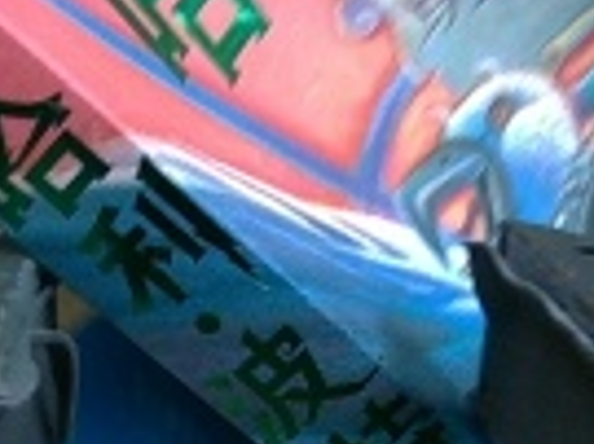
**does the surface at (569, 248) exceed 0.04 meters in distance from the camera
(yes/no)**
yes

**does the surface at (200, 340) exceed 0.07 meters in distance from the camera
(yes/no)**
yes

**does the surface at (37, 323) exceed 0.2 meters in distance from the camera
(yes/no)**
no

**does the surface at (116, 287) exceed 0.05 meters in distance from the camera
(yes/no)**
yes

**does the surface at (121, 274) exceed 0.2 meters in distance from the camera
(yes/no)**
no

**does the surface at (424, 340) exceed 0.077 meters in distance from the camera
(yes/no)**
yes

